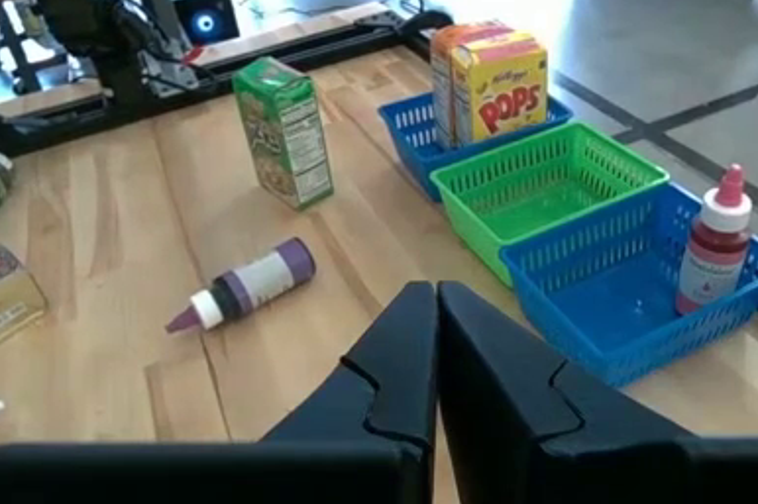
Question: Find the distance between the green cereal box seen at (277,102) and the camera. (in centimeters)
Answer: 52.9

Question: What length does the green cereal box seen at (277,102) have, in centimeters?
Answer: 13.9

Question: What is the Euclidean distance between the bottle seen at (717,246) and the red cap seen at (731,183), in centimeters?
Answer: 4.1

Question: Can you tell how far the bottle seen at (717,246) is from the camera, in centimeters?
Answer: 39.1

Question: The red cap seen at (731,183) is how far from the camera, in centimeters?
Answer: 37.6

